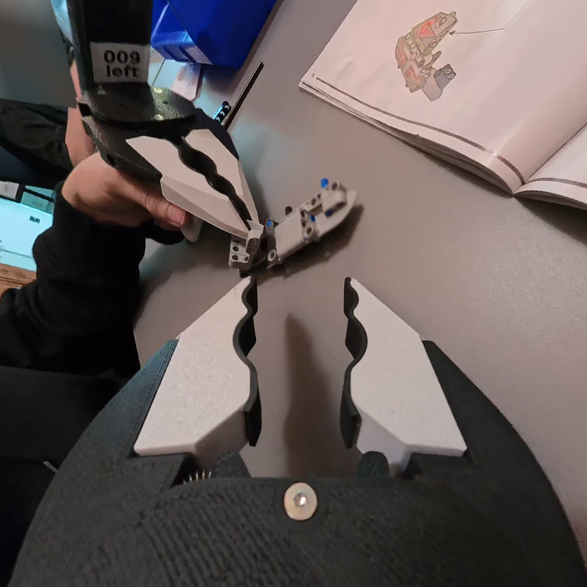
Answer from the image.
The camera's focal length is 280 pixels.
Comparing the point at x=325, y=534 with the point at x=52, y=274, the object at greater depth is the point at x=52, y=274.
The distance separating the point at x=325, y=534 and the point at x=52, y=274 is roughly 32.4 cm.
The camera's distance to the point at x=382, y=353 comes out to 8.5 cm.
Of the point at x=149, y=407 and the point at x=565, y=120, the lower depth value goes to the point at x=149, y=407.
